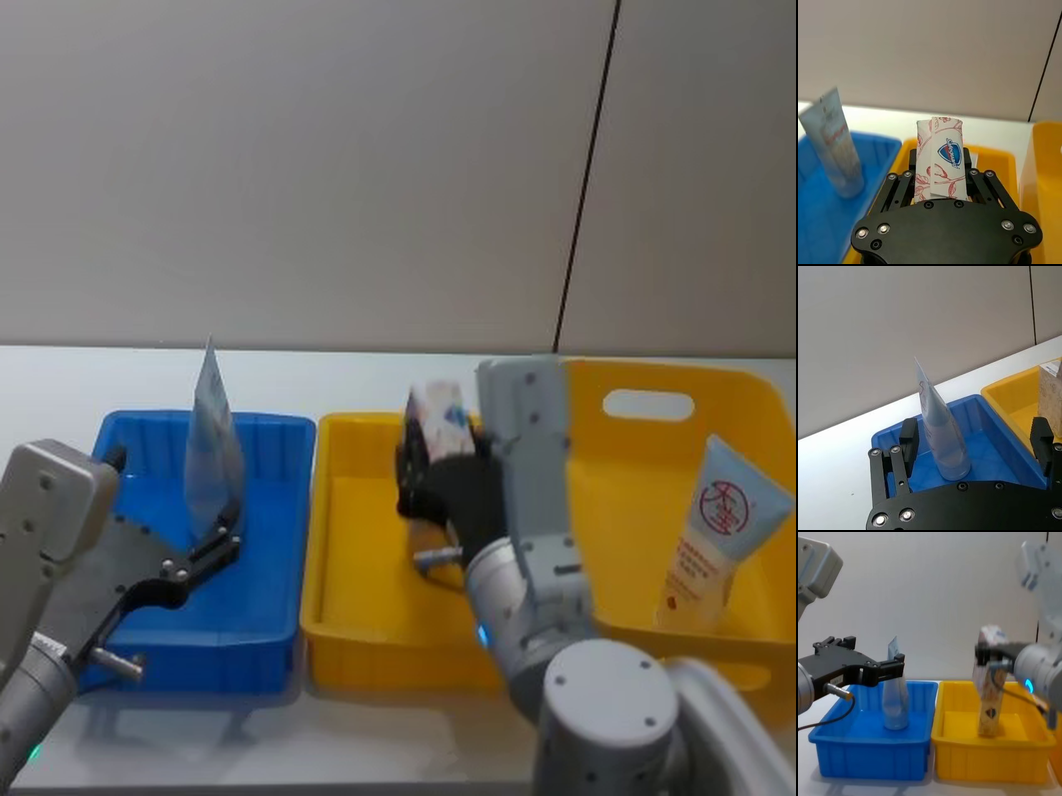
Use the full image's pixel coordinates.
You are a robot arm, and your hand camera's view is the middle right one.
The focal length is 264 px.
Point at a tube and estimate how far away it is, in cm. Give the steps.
Location: (936, 435)
Endpoints: (924, 423), (951, 413)
Size in pixels = √((951 − 924)² + (423 − 413)²) = 29 px
Actual size ≈ 3.5 cm
Distance = focal length × actual size ÷ size in pixels = 264 × 3.5 ÷ 29 = 31.9 cm
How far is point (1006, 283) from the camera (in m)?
0.57
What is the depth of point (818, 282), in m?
0.41
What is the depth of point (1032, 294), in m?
0.61
